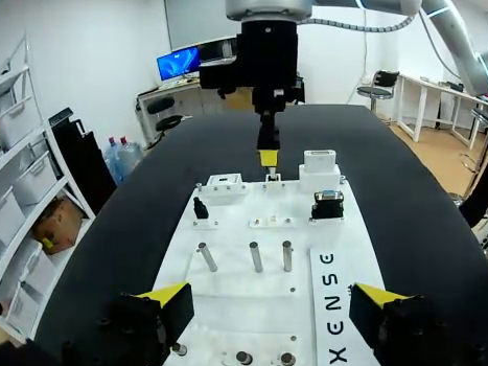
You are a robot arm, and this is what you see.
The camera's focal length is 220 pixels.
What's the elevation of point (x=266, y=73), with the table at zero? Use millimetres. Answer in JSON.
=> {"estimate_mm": 179}
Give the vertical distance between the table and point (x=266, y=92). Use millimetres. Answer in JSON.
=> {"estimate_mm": 158}
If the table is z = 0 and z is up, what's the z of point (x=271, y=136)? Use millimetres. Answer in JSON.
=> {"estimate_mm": 106}
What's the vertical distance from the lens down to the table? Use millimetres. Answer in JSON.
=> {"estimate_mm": 200}
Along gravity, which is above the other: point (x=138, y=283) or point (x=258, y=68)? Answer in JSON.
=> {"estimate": "point (x=258, y=68)"}
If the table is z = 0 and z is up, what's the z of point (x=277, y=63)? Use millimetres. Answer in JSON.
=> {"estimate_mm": 190}
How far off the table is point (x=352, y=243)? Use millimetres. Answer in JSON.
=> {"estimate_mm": 0}
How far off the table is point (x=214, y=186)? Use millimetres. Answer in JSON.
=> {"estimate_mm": 24}
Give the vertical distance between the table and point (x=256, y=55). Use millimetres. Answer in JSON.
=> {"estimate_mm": 201}
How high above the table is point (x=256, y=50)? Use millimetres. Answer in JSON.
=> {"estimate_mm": 207}
